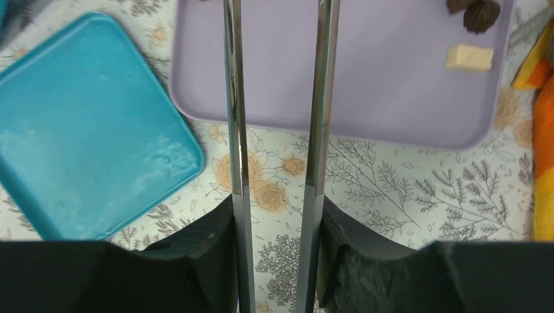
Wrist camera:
Pushing the chocolate near <485, 19> from its right side in the image, would it travel toward the middle or the edge of the photo? Answer: The middle
If I push the lavender tray near <408, 102> from its right side, will it move toward the centre or away from the centre of the photo? Answer: Toward the centre
